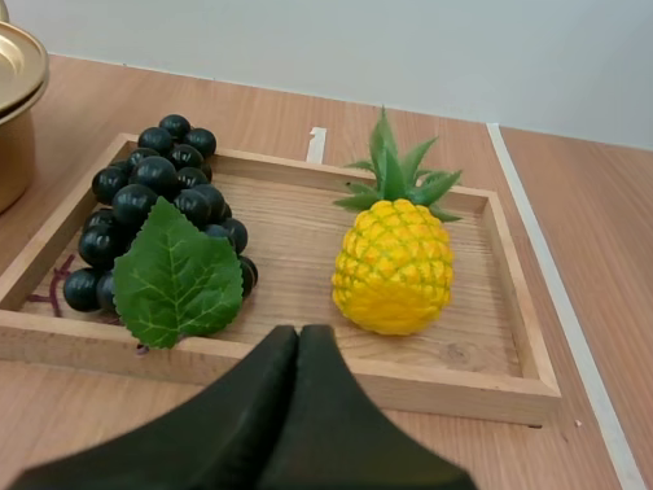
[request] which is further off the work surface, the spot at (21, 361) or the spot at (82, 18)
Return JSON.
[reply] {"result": "spot at (82, 18)"}
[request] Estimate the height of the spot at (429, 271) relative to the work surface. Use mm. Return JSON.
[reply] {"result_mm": 58}
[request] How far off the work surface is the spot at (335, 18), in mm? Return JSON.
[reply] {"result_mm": 73}
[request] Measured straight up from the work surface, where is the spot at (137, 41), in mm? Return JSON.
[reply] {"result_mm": 25}
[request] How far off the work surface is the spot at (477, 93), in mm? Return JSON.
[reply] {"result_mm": 28}
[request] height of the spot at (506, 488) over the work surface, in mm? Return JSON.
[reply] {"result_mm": 0}
